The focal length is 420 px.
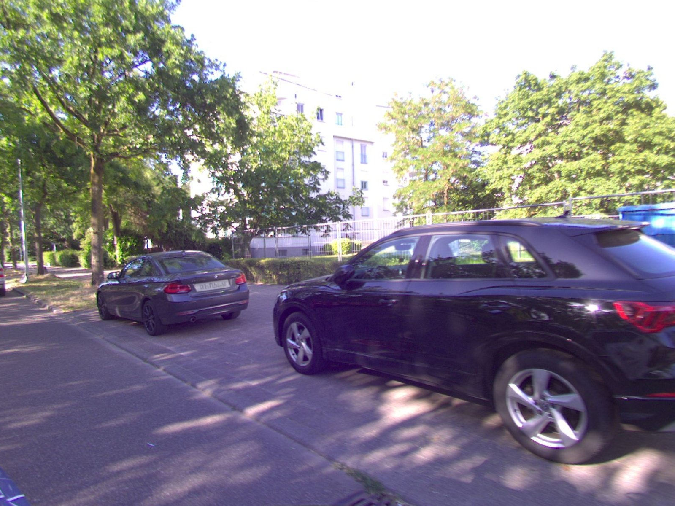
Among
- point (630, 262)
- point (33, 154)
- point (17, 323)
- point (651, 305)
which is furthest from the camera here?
point (33, 154)

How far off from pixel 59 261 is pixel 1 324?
37580 mm

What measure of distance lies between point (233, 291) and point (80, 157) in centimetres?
1644

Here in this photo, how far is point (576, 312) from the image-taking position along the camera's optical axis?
2.65 m

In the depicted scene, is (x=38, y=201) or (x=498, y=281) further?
(x=38, y=201)

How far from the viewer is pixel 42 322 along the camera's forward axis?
9.54 m

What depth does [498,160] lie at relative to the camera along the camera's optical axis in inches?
993

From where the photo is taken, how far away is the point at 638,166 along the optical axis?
1893cm

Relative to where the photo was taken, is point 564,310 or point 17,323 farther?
point 17,323

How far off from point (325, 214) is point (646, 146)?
1594 cm

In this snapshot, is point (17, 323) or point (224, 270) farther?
point (17, 323)

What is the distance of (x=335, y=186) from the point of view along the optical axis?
43027 mm

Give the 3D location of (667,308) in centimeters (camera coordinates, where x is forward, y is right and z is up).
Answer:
(243, 182, -30)

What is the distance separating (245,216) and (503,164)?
14407mm

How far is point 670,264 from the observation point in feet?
8.63

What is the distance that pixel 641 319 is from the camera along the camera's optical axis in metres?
2.44

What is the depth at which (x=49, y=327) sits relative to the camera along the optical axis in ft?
29.1

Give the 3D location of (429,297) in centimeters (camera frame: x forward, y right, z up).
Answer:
(343, 74, -35)

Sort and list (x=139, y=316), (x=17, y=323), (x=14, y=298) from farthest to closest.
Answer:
(x=14, y=298), (x=17, y=323), (x=139, y=316)

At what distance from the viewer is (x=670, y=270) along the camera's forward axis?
8.41 ft

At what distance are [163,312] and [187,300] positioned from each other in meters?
0.47

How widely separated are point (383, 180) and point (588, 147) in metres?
24.8

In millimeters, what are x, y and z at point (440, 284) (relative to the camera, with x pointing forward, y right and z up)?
(3446, 823, -247)
